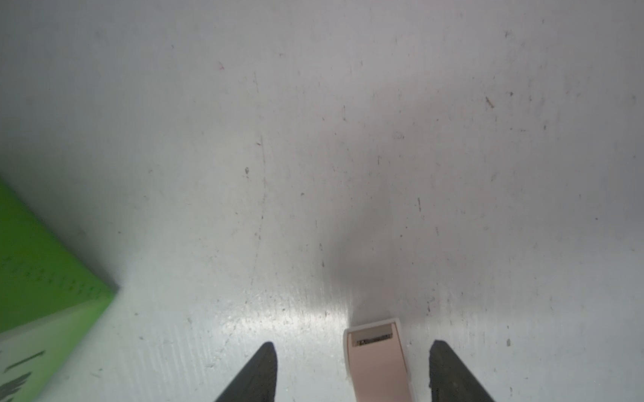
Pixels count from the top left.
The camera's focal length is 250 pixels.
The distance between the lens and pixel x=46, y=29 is 12.9 centimeters.
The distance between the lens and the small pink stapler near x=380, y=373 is 10.7 centimeters.
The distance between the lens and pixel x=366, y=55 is 11.3 centimeters.
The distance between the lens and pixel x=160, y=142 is 12.7 centimeters.
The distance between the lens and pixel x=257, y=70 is 11.9 centimeters.
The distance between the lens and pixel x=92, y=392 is 14.5 centimeters.
